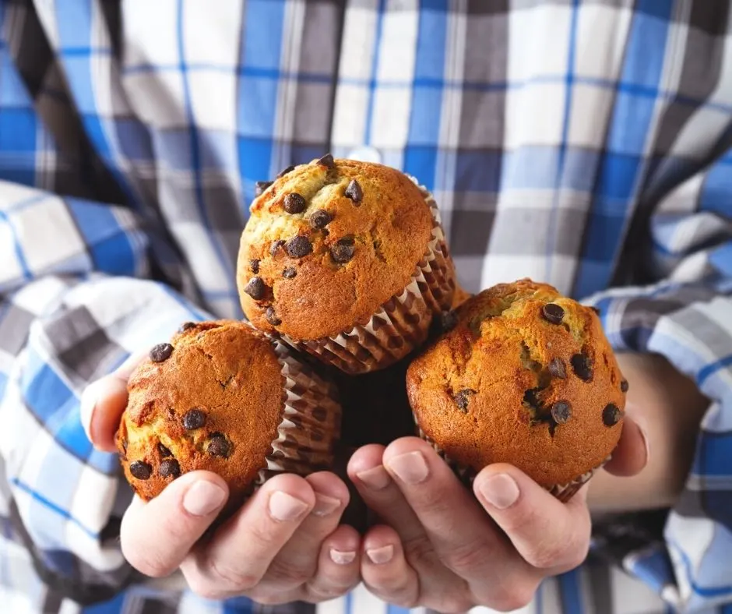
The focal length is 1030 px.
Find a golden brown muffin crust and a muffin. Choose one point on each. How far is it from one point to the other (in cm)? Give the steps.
Golden brown muffin crust: at (522, 384), depth ~ 31.2 cm
Muffin: at (224, 411), depth ~ 32.3 cm
Gap across the image ~ 9.2 cm
Depth gap = 32.3 - 31.2 = 1.1 cm
Straight-line distance = sqrt(gap across the image**2 + depth gap**2) = sqrt(9.2**2 + 1.1**2) = 9.3 cm
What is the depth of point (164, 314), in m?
0.471
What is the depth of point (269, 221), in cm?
31.5
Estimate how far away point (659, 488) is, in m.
0.454
